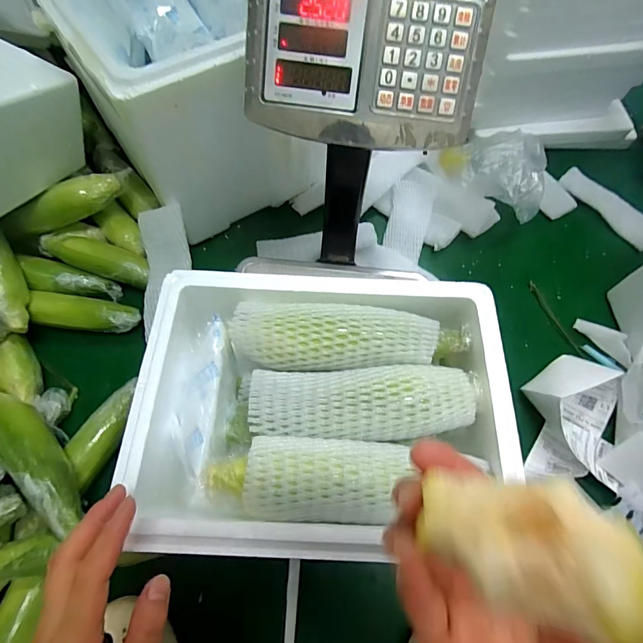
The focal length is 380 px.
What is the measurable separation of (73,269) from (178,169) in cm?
26.1

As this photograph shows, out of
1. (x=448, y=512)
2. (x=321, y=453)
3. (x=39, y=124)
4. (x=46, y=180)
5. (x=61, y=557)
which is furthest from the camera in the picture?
(x=46, y=180)

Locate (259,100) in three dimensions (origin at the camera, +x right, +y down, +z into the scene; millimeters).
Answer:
(-65, -232, 399)

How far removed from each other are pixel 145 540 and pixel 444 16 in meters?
0.546

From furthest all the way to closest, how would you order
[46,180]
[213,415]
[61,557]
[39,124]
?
[46,180], [39,124], [213,415], [61,557]

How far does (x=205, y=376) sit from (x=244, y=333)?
56 millimetres

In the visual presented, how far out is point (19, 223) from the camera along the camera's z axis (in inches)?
22.90

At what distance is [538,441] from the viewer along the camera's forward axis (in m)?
0.582

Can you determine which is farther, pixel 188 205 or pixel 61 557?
pixel 188 205

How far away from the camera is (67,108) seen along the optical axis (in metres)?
0.557

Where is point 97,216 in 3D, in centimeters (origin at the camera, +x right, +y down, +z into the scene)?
(-40.1, -18.8, 68.0)

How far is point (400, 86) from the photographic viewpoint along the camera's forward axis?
1.295ft

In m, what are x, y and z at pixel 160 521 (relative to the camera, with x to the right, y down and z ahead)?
(-0.133, 0.165, 0.312)

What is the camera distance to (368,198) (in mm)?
719

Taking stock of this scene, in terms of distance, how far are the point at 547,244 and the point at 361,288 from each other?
1.729ft

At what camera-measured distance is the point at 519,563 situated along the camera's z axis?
4.38 inches

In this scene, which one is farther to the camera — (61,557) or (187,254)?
(187,254)

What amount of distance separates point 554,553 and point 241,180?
0.656 meters

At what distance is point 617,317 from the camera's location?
2.215 ft

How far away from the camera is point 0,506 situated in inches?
16.73

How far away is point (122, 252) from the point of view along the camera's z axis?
2.109ft

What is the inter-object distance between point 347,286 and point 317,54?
24.0 centimetres

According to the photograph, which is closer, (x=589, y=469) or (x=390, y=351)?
(x=390, y=351)
